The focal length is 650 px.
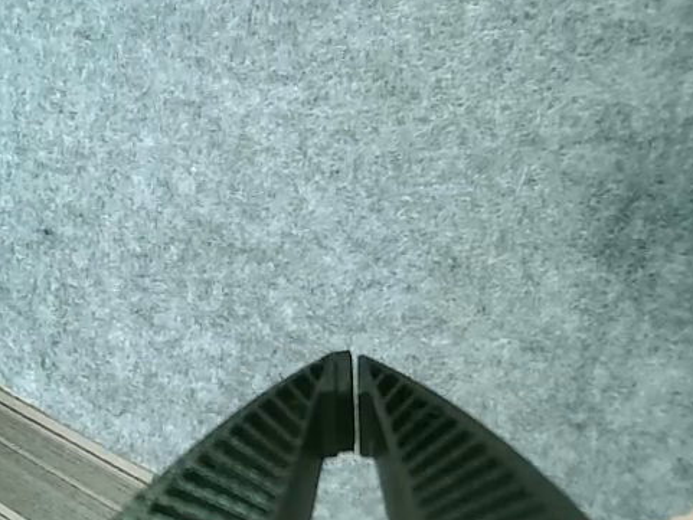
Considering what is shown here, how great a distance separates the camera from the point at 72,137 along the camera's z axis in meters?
0.272

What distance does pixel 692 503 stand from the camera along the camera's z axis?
0.175 meters

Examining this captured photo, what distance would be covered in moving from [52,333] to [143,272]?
5.8cm

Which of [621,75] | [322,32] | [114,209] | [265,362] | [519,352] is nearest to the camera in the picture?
[621,75]

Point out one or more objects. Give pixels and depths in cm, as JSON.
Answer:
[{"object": "grey tabletop", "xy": [362, 130], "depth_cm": 21.4}]

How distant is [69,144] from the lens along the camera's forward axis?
10.73 inches

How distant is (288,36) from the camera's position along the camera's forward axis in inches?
8.80

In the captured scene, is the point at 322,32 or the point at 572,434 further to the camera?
the point at 322,32

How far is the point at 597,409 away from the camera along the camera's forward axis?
187mm

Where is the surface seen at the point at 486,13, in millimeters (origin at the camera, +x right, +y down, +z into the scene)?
(42, -74, 192)

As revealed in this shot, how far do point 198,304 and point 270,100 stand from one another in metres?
0.081

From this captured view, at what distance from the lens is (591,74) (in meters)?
0.180

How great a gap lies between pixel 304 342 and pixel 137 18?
0.450 feet

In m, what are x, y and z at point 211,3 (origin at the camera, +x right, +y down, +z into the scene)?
(-0.048, -0.091, 0.236)

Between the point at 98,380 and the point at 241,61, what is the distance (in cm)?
14.4

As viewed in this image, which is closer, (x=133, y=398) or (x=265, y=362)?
(x=265, y=362)

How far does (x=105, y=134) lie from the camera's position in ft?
0.865

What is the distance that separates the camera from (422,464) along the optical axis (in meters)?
0.096
